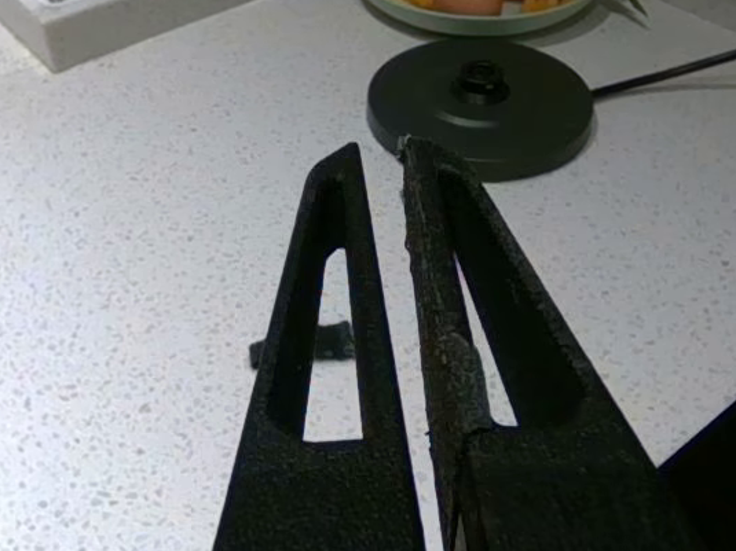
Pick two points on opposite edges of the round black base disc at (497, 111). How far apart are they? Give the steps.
Physical size: about 13.9 cm
Edge pixels: (375, 73), (587, 139)
Size in the image = sqrt((587 - 375)^2 + (139 - 73)^2) = 222 px
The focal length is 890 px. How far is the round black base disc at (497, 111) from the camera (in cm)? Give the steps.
Depth = focal length * physical size / size in the image = 890 * 13.9 / 222 = 55.7 cm
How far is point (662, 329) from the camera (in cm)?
41.8
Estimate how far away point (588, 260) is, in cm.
45.5
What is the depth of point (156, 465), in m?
0.374
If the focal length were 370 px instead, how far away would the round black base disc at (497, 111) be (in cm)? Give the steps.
Depth = focal length * physical size / size in the image = 370 * 13.9 / 222 = 23.2 cm
